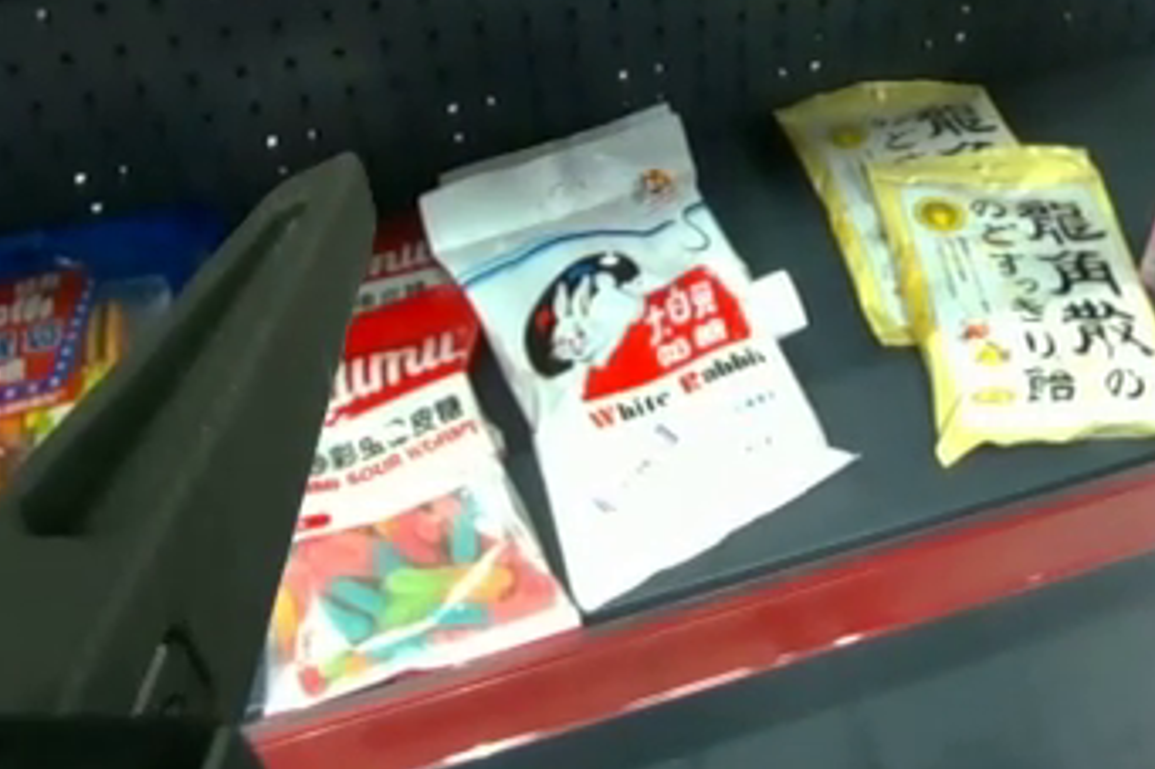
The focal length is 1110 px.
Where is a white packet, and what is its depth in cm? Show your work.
Location: (577, 242)
Edge pixels: (524, 159), (718, 539)
Size in the image = sqrt((718 - 524)^2 + (539 - 159)^2) = 427 px
Actual size ≈ 21.5 cm
Depth = focal length * actual size / size in the image = 1110 * 21.5 / 427 = 55.9 cm
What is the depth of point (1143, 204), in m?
0.645
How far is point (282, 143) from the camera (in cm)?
59.9
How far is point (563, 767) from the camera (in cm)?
81.4
